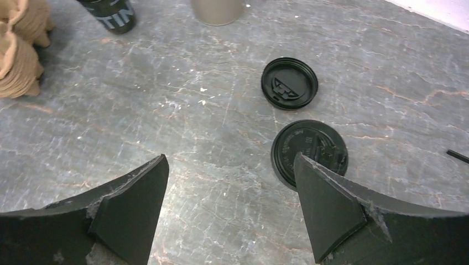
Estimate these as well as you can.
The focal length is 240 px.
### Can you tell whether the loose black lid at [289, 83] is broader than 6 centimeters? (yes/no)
yes

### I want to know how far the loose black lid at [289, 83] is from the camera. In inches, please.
15.7

